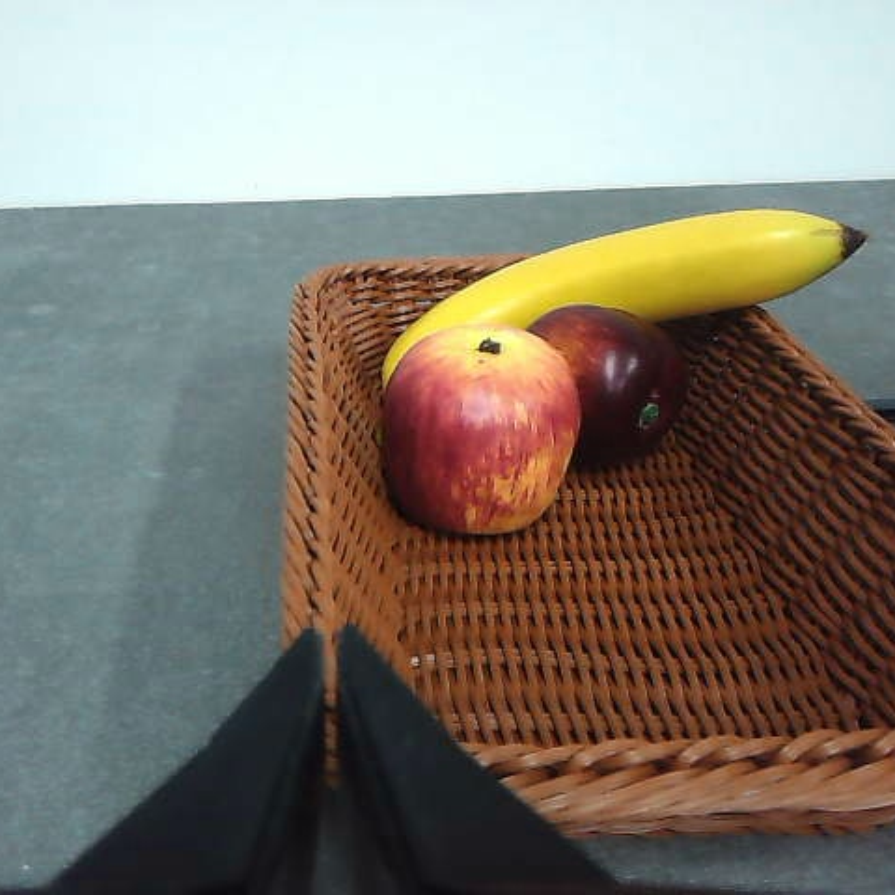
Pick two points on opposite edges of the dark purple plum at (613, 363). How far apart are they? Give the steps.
True span ≈ 6.0 cm
Edges: (590, 306), (646, 444)
Apparent span = √((646 - 590)² + (444 - 306)²) = 149 px
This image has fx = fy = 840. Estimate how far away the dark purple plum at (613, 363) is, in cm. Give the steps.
Distance = focal length · true span / apparent span = 840 · 6.0 / 149 = 33.8 cm
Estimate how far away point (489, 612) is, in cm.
28.5
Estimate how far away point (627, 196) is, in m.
0.70
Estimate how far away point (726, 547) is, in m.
0.31
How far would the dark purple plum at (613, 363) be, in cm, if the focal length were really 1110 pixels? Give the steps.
Distance = focal length · true span / apparent span = 1110 · 6.0 / 149 = 44.7 cm
